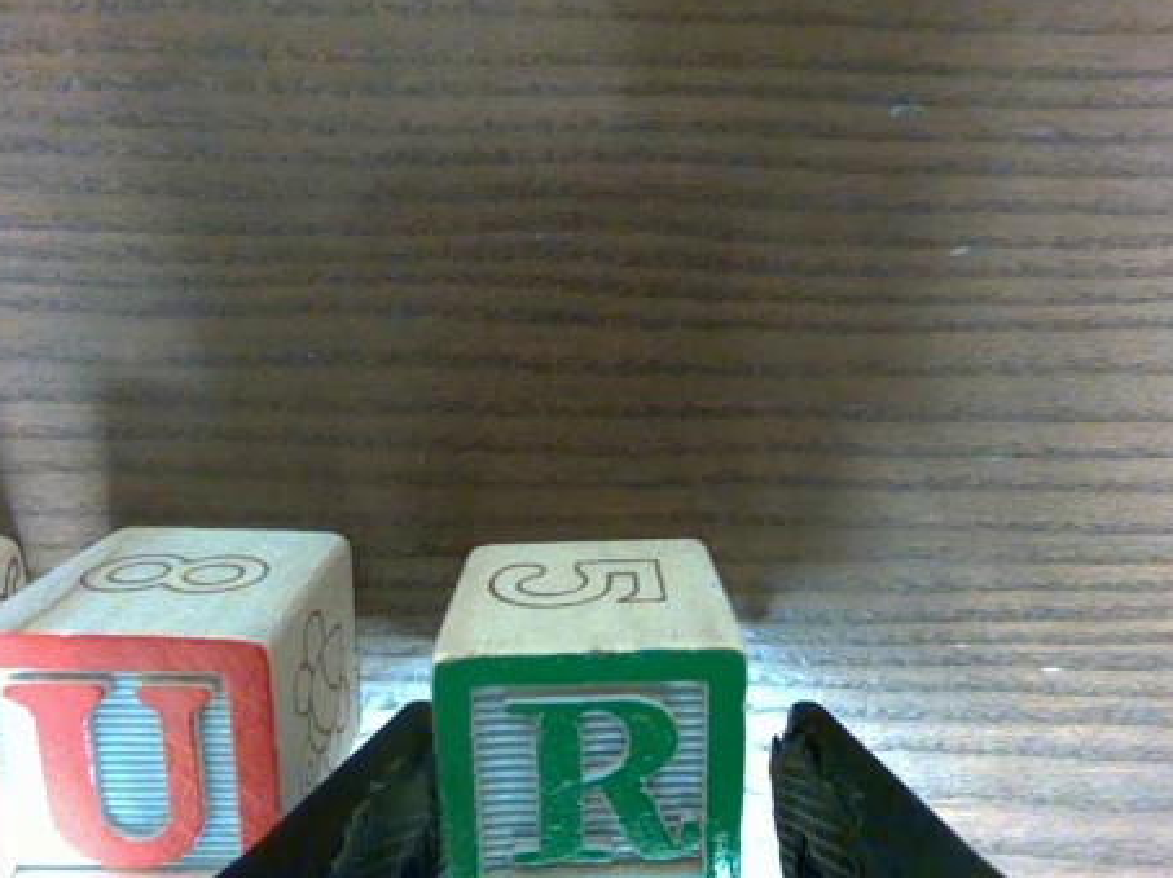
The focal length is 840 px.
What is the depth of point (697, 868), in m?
0.085
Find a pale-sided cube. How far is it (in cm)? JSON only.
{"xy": [589, 674], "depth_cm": 8.1}
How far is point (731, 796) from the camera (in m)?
0.084
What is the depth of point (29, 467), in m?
0.103
